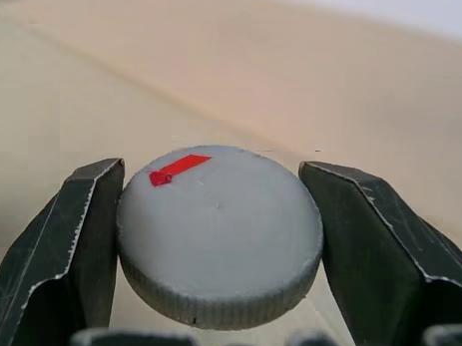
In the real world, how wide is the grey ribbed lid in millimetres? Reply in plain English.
The physical width of the grey ribbed lid comes out to 43 millimeters.
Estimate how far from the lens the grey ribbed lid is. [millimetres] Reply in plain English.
The estimated depth of the grey ribbed lid from the camera is 81 millimeters.
